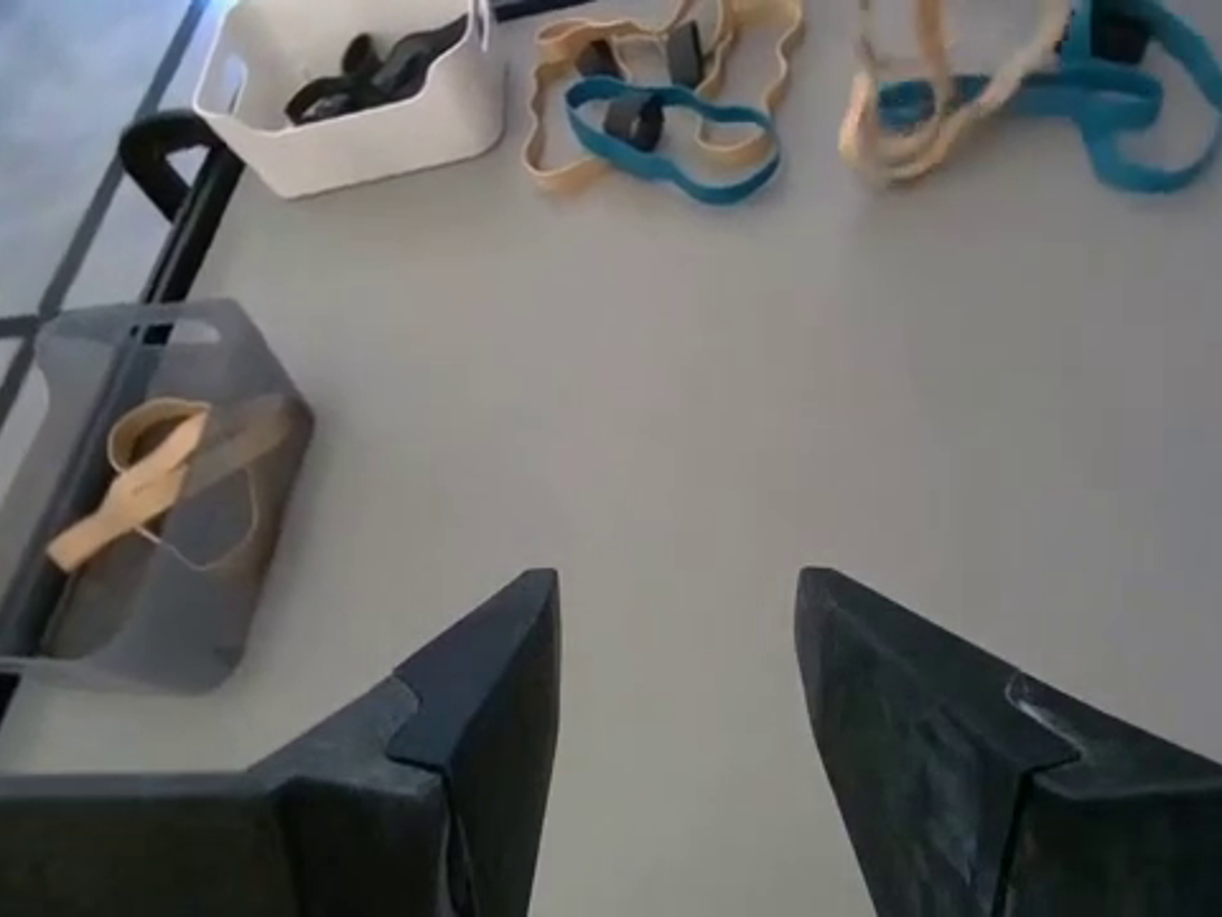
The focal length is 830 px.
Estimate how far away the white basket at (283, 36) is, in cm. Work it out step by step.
Actual size ≈ 20.8 cm
Edge pixels: (194, 99), (502, 99)
Size in pixels = 502 - 194 = 308 px
Distance = focal length × actual size / size in pixels = 830 × 20.8 / 308 = 56.1 cm
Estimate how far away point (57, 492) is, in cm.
45.9
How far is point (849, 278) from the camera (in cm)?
44.3
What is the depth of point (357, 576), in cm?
42.4
